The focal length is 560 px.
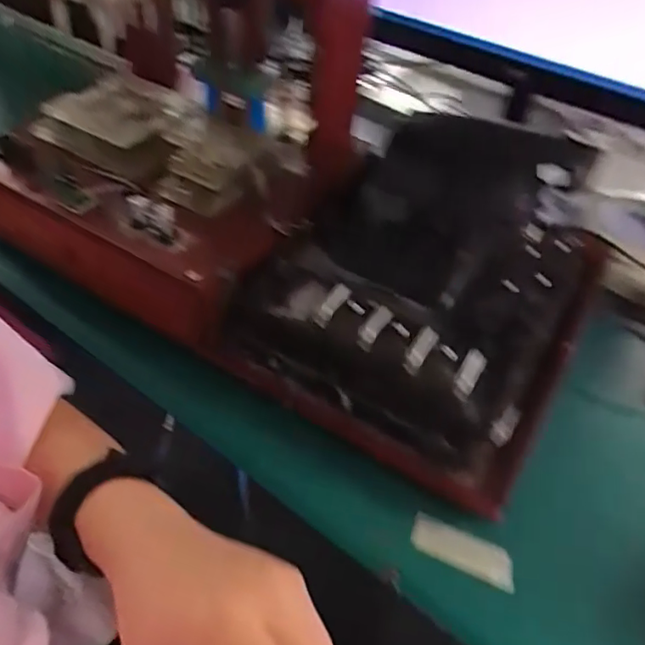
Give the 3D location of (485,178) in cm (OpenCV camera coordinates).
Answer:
(13.7, -12.1, 47.4)

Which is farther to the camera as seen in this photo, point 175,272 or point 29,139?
point 29,139

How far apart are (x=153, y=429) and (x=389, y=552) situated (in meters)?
0.179

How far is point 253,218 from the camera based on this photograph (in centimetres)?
42.3

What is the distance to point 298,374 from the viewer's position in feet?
1.265

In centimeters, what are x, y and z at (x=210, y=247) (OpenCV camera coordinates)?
(-8.0, -5.4, 40.1)

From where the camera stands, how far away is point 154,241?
0.393m

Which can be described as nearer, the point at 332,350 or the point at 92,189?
the point at 332,350

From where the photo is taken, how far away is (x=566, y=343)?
0.380 meters

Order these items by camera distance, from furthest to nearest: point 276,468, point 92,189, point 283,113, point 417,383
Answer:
point 283,113 > point 92,189 > point 276,468 > point 417,383

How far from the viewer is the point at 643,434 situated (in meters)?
0.422

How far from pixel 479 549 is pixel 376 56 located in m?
0.651

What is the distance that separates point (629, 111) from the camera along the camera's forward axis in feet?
1.735

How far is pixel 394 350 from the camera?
0.344 metres

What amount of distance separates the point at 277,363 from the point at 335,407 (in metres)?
0.051

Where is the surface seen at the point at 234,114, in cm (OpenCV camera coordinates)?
(-6.7, -15.8, 42.7)

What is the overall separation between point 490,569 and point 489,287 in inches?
7.06

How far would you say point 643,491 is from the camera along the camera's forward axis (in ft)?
1.345

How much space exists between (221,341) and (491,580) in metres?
0.232

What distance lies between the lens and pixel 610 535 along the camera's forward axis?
0.390 m

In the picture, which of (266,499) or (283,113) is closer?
(266,499)

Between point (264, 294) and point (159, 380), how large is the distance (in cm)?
10.5

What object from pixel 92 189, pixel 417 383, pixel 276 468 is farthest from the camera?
pixel 92 189
